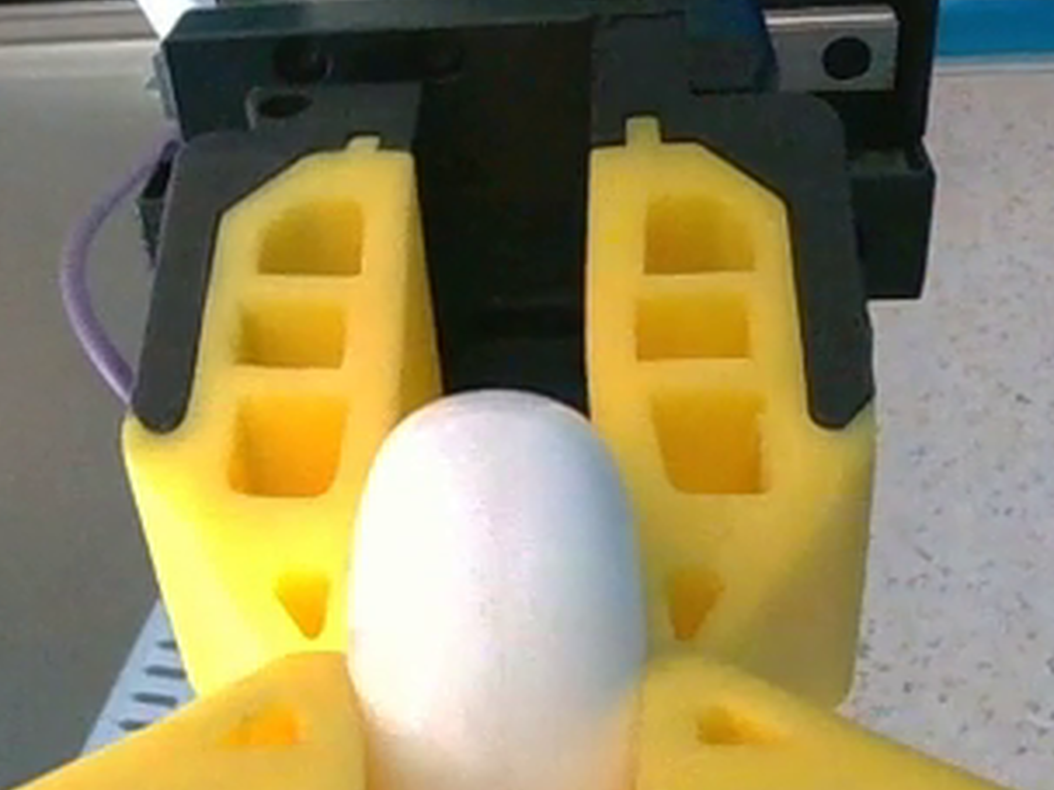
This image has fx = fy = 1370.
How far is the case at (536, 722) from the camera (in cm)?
8.2
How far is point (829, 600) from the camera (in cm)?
11.6
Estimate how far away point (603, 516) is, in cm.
8.9
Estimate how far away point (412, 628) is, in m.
0.084
